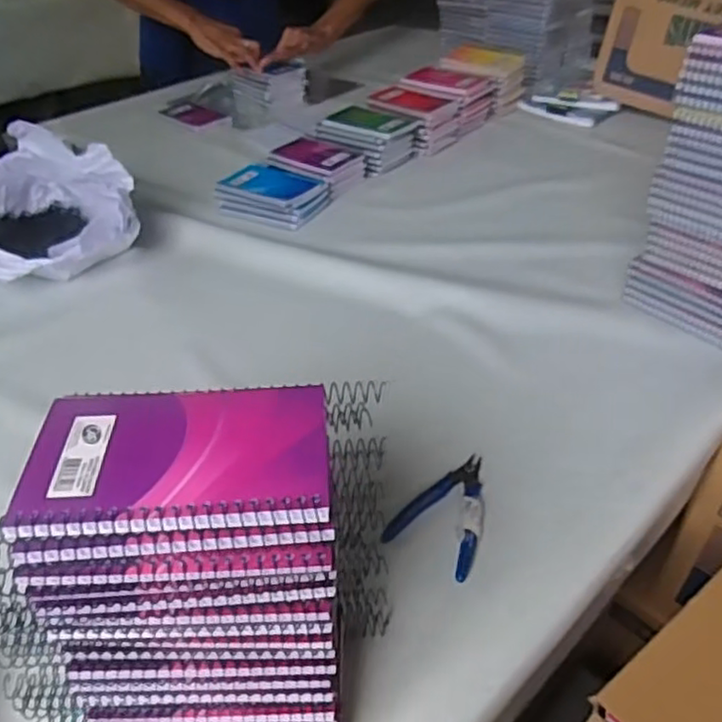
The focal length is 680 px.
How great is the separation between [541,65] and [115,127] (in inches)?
32.47

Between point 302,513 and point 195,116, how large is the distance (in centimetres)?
118.7

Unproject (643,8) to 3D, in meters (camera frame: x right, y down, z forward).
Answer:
(0.451, -0.565, 1.125)

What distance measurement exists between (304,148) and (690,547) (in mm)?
791

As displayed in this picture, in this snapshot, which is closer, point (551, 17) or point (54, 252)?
point (54, 252)

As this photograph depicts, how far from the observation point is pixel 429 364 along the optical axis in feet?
2.29

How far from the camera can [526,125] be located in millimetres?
1195

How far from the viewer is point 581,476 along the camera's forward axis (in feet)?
1.85

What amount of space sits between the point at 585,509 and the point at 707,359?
0.26m

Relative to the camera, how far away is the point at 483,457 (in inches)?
23.22

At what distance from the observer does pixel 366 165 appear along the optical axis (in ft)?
3.46

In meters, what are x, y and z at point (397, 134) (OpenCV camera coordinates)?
(0.055, -0.347, 1.056)

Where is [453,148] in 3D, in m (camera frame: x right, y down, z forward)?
(0.153, -0.355, 1.152)

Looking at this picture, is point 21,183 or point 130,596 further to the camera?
point 21,183

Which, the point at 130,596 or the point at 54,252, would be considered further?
the point at 54,252

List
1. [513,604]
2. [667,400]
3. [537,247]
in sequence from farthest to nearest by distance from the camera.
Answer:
[537,247] → [667,400] → [513,604]

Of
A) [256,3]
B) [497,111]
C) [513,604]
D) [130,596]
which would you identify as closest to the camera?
[130,596]

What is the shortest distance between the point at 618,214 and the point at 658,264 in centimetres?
25.7

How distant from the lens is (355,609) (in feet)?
1.44

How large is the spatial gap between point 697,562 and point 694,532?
0.04m

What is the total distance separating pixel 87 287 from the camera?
829 millimetres

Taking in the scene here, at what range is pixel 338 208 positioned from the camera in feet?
3.26

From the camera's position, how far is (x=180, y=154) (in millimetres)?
1141
